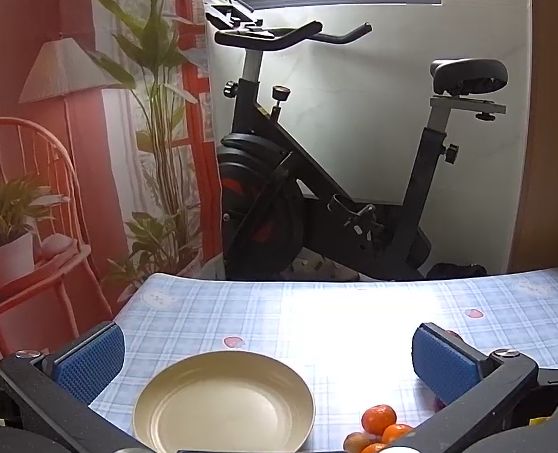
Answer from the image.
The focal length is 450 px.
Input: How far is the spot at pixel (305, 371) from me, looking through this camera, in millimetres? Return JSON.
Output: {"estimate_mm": 527}
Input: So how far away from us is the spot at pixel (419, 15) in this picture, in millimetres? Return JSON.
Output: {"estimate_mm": 1227}
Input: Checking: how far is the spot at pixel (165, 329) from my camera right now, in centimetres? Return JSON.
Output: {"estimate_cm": 61.9}
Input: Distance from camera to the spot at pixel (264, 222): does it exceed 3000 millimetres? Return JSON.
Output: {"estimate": false}
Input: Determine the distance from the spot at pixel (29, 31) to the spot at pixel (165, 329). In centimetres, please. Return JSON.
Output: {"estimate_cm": 63.1}
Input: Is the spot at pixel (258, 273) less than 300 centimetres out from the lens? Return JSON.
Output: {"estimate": true}
